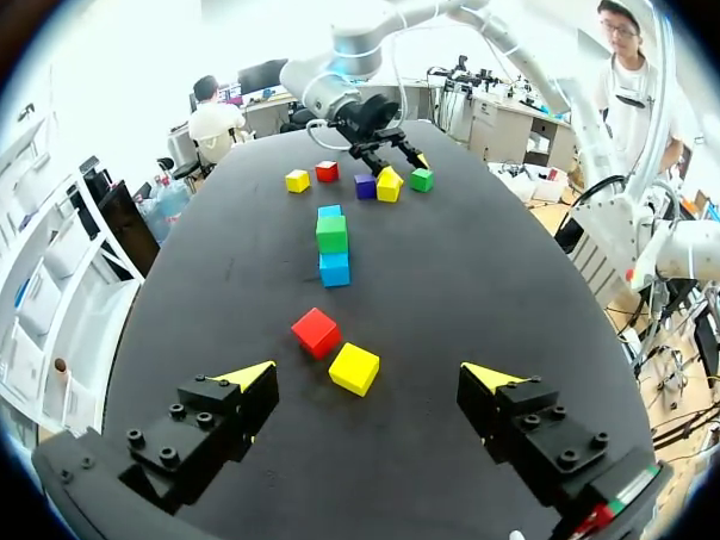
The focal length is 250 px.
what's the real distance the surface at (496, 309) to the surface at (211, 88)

2224 millimeters

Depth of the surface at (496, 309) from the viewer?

248 millimeters

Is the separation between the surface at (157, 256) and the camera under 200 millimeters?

no

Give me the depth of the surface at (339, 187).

437 millimeters

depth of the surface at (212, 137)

1563 millimeters

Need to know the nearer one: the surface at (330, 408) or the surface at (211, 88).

the surface at (330, 408)

